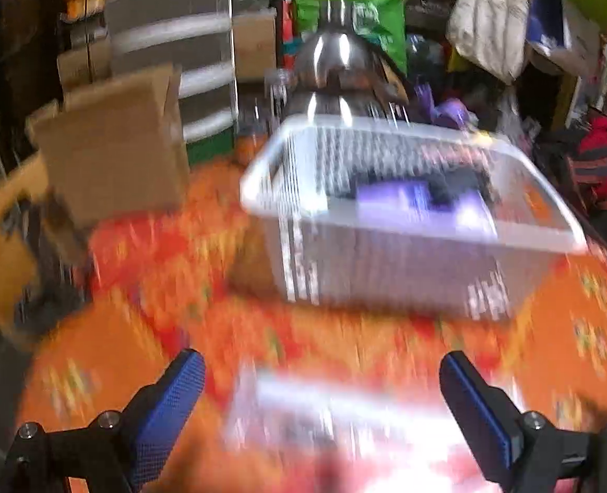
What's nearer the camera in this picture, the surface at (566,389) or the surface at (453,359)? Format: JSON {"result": "surface at (453,359)"}
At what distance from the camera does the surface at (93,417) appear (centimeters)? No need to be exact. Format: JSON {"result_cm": 22}
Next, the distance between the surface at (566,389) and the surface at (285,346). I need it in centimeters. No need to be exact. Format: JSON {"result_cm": 30}
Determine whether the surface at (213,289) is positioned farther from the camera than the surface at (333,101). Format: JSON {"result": false}
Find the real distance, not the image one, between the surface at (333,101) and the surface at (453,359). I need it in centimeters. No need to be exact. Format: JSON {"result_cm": 39}
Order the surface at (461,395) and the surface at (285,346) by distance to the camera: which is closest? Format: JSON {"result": "surface at (461,395)"}
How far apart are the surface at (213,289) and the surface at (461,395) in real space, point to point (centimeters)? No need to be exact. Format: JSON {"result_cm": 30}
